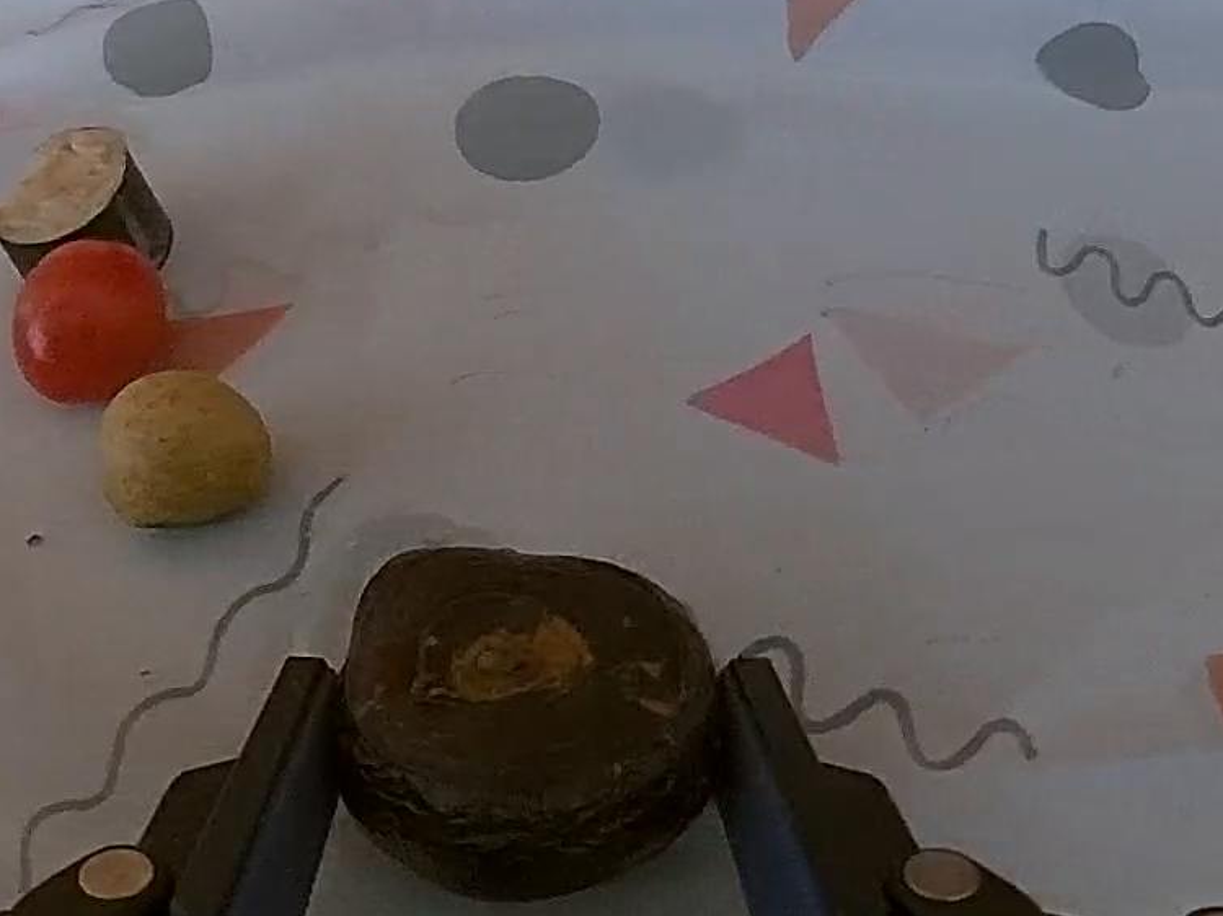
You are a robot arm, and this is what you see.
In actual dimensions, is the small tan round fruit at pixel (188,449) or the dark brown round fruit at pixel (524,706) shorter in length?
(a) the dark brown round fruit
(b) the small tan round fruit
(b)
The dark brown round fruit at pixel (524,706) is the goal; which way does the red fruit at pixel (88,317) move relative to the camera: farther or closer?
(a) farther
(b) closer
(b)
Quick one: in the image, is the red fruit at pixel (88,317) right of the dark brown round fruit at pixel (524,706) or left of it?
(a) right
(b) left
(b)
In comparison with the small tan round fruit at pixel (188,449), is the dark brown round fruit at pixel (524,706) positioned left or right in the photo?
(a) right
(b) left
(a)
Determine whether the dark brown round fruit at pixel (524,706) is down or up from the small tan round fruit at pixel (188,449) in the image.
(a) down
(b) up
(a)
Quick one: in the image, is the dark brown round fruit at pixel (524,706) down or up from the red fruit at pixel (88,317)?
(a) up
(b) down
(b)
